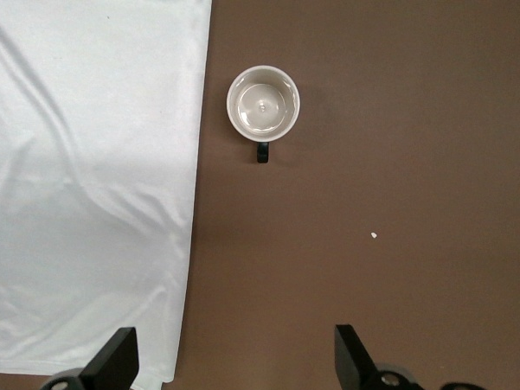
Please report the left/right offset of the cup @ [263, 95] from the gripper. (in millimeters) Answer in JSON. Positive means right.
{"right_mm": 21}
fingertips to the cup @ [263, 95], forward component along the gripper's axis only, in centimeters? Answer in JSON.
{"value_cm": 36.9}
